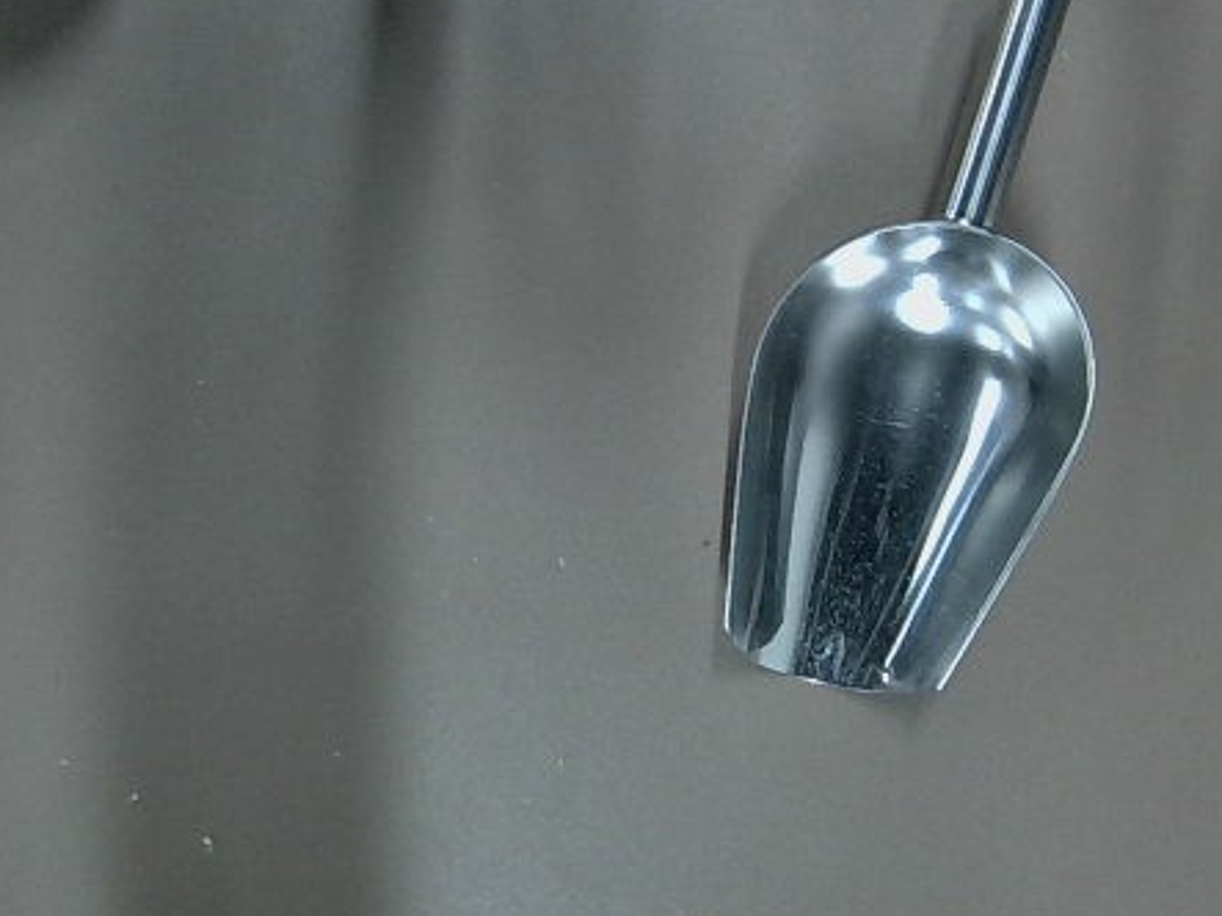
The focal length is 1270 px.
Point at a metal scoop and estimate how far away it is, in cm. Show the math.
Pixel: (922, 362)
Endpoints: (853, 240), (1091, 368)
Size in the image = √((1091 − 853)² + (368 − 240)²) = 270 px
Actual size ≈ 7.7 cm
Depth = focal length × actual size ÷ size in the image = 1270 × 7.7 ÷ 270 = 36.2 cm
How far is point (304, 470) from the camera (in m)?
0.400
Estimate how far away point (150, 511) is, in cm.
39.8
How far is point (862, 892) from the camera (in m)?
0.410
